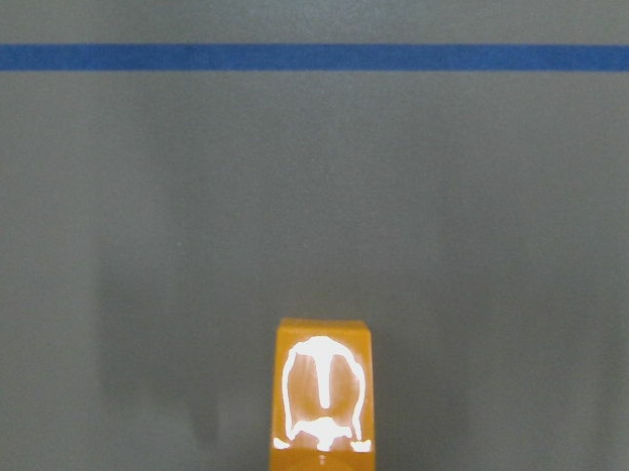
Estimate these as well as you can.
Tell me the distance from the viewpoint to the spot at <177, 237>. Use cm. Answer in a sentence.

Looking through the camera, the spot at <177, 237> is about 17.3 cm away.

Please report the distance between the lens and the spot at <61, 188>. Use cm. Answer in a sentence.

The z-distance from the camera to the spot at <61, 188> is 17.2 cm.

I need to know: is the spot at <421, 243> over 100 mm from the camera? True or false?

true

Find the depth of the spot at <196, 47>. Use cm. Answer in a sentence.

The depth of the spot at <196, 47> is 17.3 cm.

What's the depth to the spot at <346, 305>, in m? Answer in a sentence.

From the lens, the spot at <346, 305> is about 0.173 m away.

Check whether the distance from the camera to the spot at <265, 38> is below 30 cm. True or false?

true

